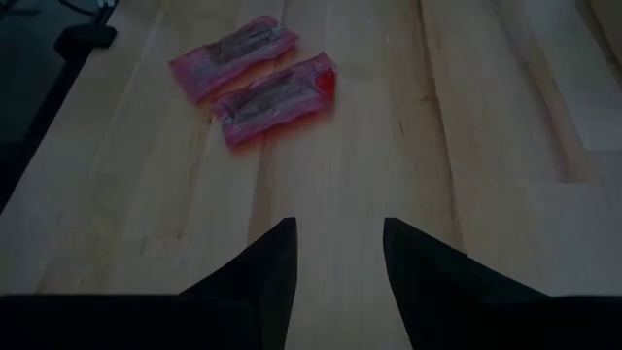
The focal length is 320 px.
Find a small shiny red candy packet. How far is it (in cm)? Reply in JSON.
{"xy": [208, 67], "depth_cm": 28.5}
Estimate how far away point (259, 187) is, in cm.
22.7
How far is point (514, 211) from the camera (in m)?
0.202
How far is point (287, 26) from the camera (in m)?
0.308
